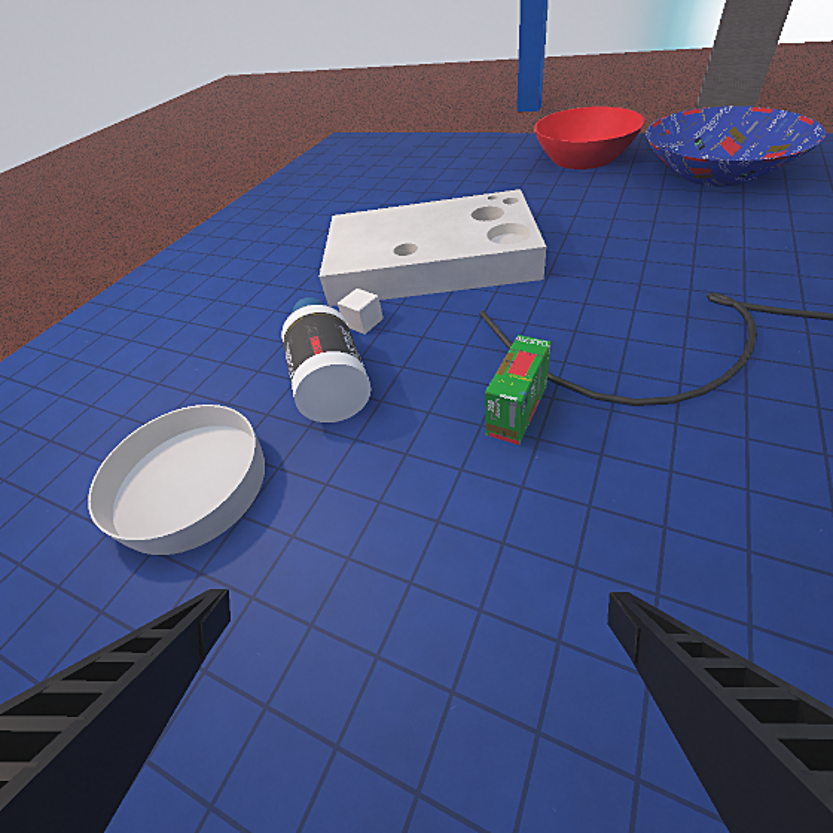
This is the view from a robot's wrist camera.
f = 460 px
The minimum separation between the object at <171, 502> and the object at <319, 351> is 34 millimetres.
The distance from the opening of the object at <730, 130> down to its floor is 42 millimetres.
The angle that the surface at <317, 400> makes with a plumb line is 0 deg.
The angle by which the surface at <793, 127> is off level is 49 deg.
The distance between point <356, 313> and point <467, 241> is 137 millimetres.
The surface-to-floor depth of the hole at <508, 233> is 11 millimetres.
